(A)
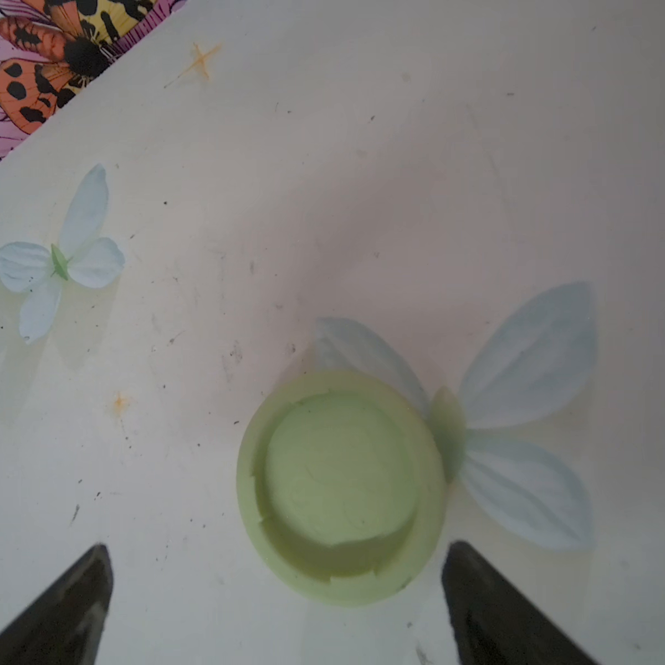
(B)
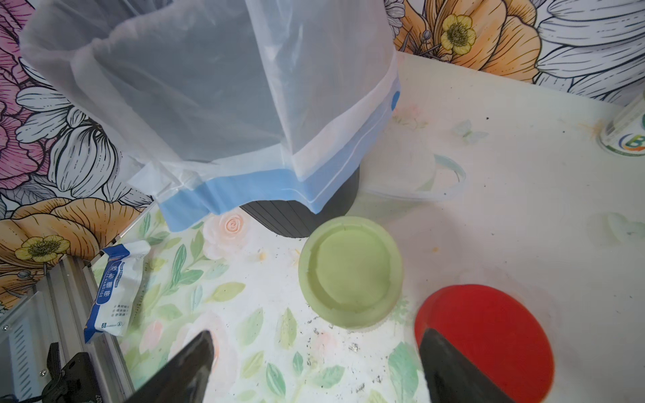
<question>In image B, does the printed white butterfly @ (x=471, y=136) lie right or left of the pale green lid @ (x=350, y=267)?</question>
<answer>Right.</answer>
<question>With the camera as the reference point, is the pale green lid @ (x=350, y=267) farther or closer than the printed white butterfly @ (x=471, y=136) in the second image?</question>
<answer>Closer.</answer>
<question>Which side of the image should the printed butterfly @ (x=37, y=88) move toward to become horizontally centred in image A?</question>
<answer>Right.</answer>
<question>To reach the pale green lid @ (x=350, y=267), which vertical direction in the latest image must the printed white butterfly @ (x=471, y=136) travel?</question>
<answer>Down.</answer>
